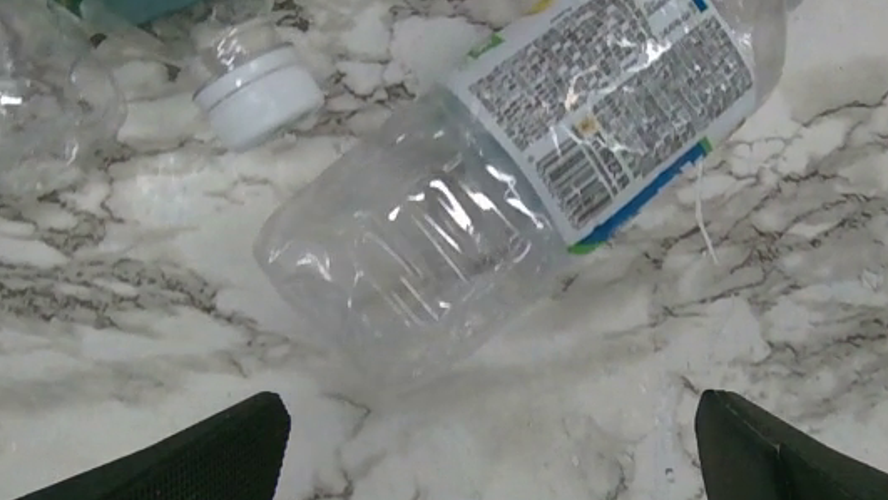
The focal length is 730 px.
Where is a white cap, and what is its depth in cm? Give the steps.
Location: (265, 94)
Opposite edges: (212, 125), (307, 71)
Span in pixels = √((307 − 212)² + (125 − 71)²) = 109 px
Actual span ≈ 2.8 cm
Depth = focal length × actual span / span in pixels = 730 × 2.8 / 109 = 18.8 cm
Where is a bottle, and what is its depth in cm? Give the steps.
Location: (432, 233)
Opposite edges: (498, 32), (638, 207)
Span in pixels = √((638 − 498)² + (207 − 32)²) = 224 px
Actual span ≈ 5.9 cm
Depth = focal length × actual span / span in pixels = 730 × 5.9 / 224 = 19.2 cm
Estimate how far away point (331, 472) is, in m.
0.249
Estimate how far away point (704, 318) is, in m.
0.279
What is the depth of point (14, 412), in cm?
22.0
